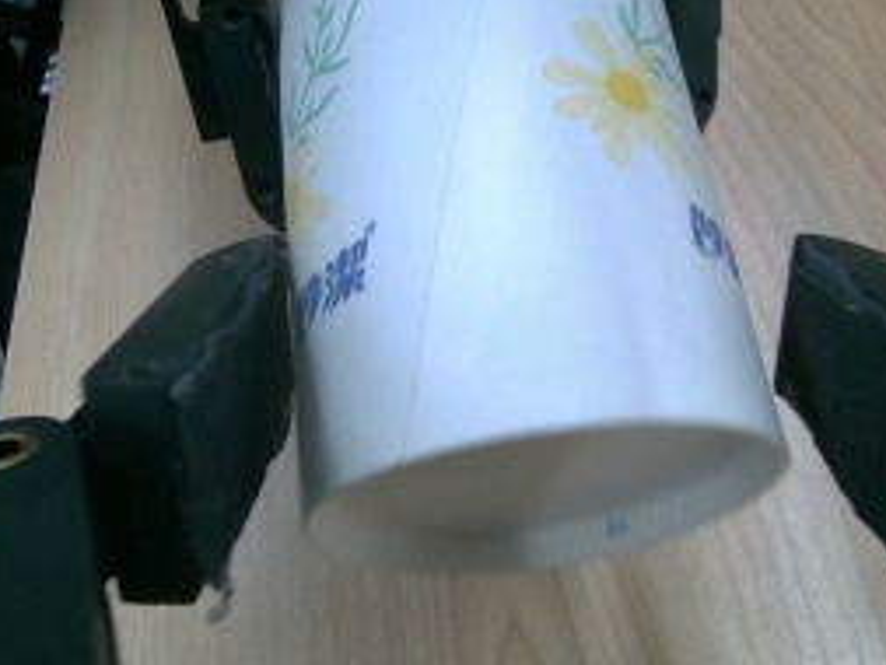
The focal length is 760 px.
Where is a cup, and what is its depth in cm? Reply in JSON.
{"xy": [506, 229], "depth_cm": 7.9}
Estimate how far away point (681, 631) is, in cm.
15.3
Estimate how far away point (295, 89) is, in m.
0.10
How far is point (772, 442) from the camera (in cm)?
7.4
